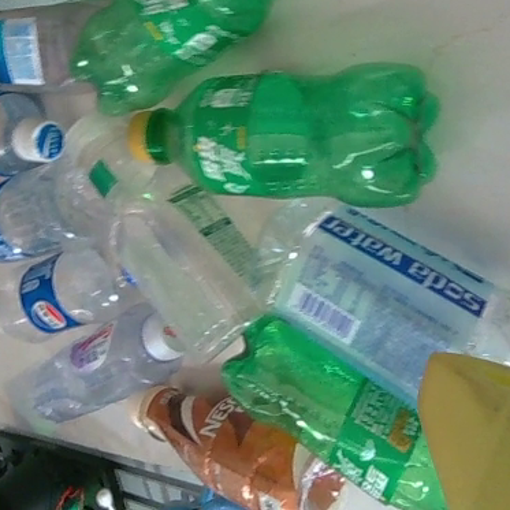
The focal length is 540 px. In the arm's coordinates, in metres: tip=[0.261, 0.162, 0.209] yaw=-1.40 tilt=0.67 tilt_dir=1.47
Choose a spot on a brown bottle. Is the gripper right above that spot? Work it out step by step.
Brown bottle: pixel (227, 453)
Going straight down, the gripper lands at: (453, 157)
Gap right in the picture ≈ -0.085 m
Gap up in the picture ≈ -0.181 m
Picture right, in the arm's axes = (cos(yaw), sin(yaw)) = (cos(-1.40), sin(-1.40)) = (0.170, -0.985)
Picture up, in the arm's axes = (-sin(yaw), cos(yaw)) = (0.985, 0.170)
Move = gap right × picture right + gap up × picture up = -0.085 × (0.170, -0.985) + (-0.181) × (0.985, 0.170) = (-0.193, 0.053) m
New position = tip + move = (0.261, 0.162) + (-0.193, 0.053) = (0.068, 0.215) m
Distance to move = √((-0.193)² + 0.053²) = 0.200 m
Lined up (within 0.02 m)? 0.200 ≥ 0.02, so no
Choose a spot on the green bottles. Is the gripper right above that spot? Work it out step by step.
Green bottles: pixel (312, 136)
Going straight down, the gripper lands at: (453, 157)
Gap right in the picture ≈ -0.046 m
Gap up in the picture ≈ 0.012 m
Picture right, in the arm's axes = (cos(yaw), sin(yaw)) = (cos(-1.40), sin(-1.40)) = (0.170, -0.985)
Picture up, in the arm's axes = (-sin(yaw), cos(yaw)) = (0.985, 0.170)
Move = gap right × picture right + gap up × picture up = -0.046 × (0.170, -0.985) + 0.012 × (0.985, 0.170) = (0.004, 0.047) m
New position = tip + move = (0.261, 0.162) + (0.004, 0.047) = (0.265, 0.209) m
Distance to move = √(0.004² + 0.047²) = 0.047 m
Lined up (within 0.02 m)? 0.047 ≥ 0.02, so no
